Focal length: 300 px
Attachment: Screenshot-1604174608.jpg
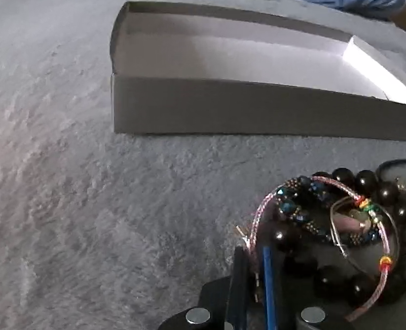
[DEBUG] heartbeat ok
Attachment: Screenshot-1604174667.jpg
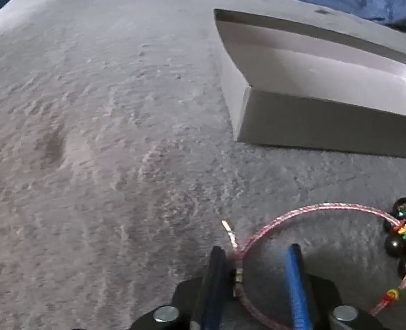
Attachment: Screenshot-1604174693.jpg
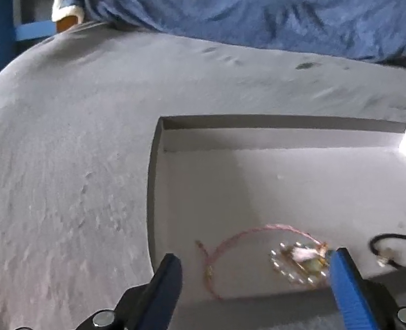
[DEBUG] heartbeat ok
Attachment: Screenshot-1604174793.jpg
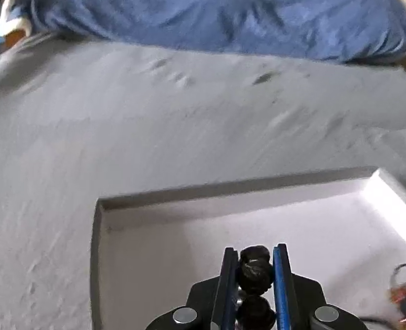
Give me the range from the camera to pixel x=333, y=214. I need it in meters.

The camera is 0.284m from pixel x=333, y=214.

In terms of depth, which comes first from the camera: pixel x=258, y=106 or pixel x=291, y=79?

It looks like pixel x=258, y=106 is nearer.

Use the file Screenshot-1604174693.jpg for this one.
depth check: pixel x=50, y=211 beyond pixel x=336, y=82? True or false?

false

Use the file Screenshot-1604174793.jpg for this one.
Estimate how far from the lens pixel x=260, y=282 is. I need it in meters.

Approximately 0.106m.

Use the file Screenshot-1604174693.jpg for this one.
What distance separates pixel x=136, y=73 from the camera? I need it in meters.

Approximately 0.522m.

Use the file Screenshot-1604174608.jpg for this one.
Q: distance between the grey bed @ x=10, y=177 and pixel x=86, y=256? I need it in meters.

Approximately 0.066m.

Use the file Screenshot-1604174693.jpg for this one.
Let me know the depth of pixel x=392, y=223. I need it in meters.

It's 0.213m away.

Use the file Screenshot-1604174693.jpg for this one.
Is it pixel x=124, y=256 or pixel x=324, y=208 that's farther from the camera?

Pixel x=324, y=208 is deeper.

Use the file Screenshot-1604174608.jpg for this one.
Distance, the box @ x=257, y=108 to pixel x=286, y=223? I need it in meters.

The distance is about 0.074m.

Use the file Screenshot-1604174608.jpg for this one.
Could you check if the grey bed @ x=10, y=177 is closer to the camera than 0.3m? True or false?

true

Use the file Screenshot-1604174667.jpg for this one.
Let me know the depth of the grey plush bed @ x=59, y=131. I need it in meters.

Close to 0.171m.

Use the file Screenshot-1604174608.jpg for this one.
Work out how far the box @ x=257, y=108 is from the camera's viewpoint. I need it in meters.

Estimated at 0.173m.

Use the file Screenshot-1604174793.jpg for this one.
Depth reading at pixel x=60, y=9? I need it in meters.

That's 0.759m.

